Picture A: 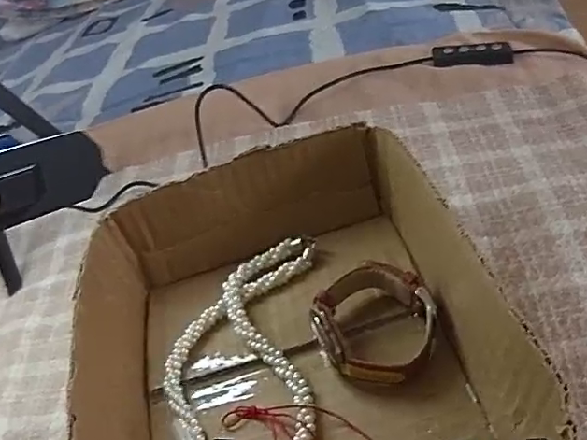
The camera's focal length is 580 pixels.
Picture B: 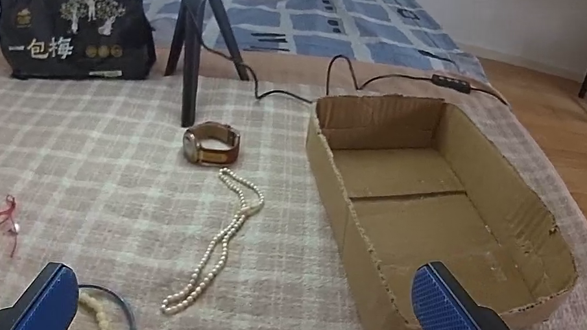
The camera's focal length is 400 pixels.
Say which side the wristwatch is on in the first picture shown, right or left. right
